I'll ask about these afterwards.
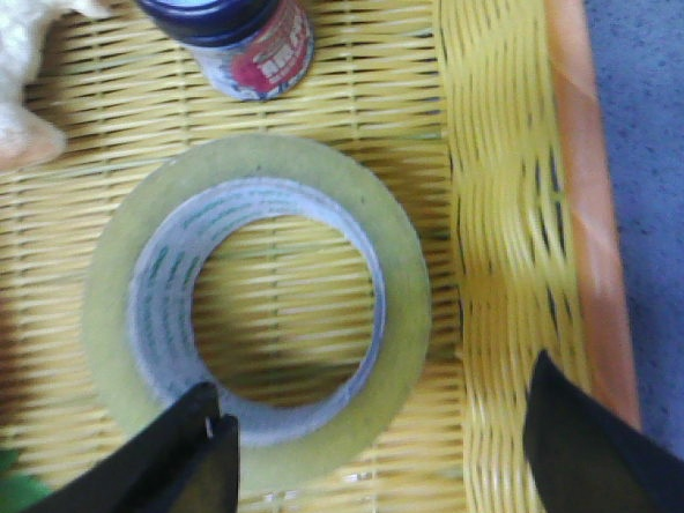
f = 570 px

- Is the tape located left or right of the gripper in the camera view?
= left
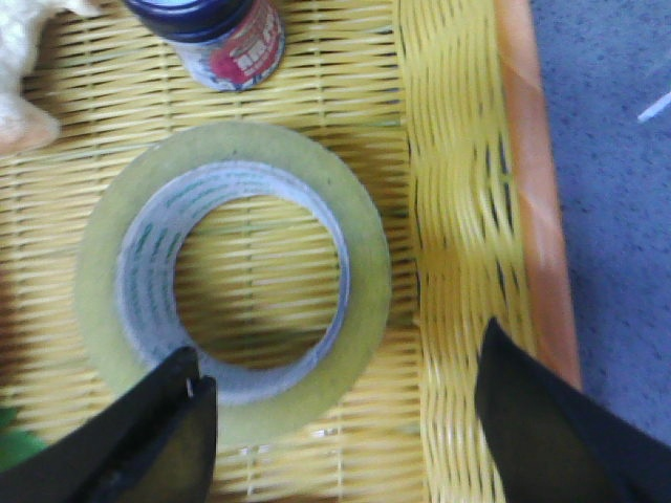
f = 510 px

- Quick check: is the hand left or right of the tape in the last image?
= right
